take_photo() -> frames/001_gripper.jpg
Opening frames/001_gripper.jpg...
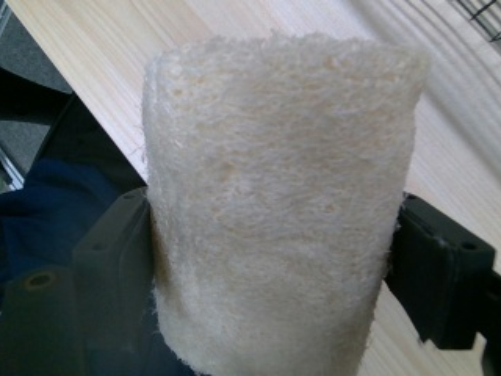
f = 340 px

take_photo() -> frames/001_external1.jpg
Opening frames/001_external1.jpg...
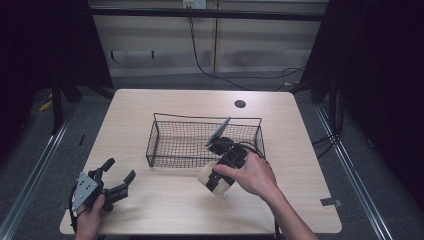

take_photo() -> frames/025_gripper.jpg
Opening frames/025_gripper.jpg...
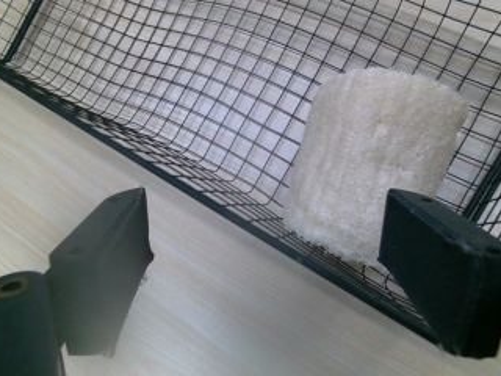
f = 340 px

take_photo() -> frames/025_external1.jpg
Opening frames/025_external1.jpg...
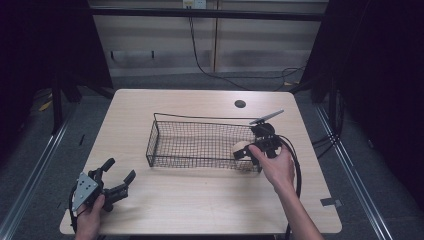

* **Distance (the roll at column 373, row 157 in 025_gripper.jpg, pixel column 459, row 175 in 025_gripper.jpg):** 0.077m.
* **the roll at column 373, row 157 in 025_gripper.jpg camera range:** 0.137m.
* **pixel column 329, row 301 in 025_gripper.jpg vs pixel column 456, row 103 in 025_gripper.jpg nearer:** Pixel column 456, row 103 in 025_gripper.jpg.
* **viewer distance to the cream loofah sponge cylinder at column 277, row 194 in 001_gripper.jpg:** 0.066m.
